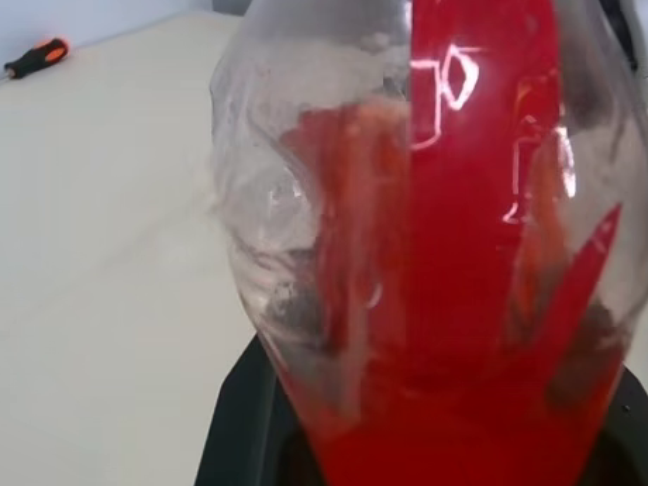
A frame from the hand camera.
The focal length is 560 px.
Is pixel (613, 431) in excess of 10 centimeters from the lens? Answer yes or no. No.
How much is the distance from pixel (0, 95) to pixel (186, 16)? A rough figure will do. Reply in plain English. A straight line from pixel (0, 95) to pixel (186, 16) would be 32 centimeters long.
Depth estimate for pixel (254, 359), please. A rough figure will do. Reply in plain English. From where the picture was taken, pixel (254, 359) is about 7 centimeters away.
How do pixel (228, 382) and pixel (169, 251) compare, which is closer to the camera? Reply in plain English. Comparing pixel (228, 382) and pixel (169, 251), the smaller distance from the camera belongs to pixel (228, 382).
